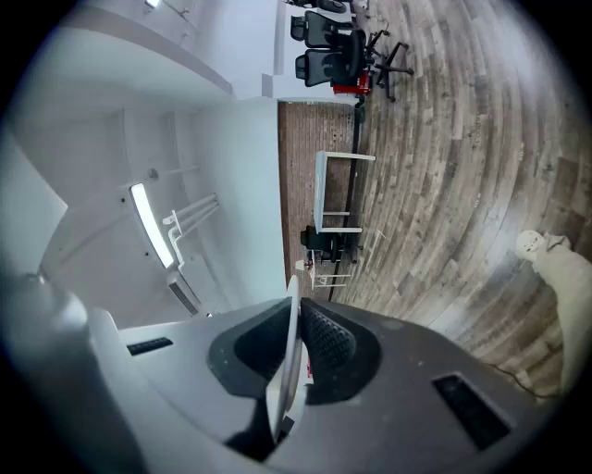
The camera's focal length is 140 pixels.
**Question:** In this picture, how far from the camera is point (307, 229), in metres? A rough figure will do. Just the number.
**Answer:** 3.01

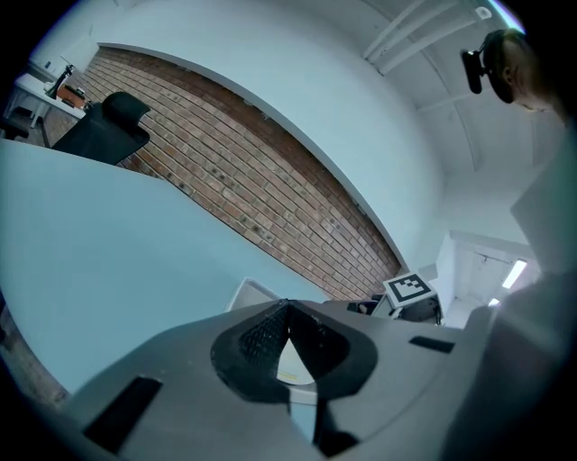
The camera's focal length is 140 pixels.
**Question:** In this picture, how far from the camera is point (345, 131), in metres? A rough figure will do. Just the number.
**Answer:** 0.76

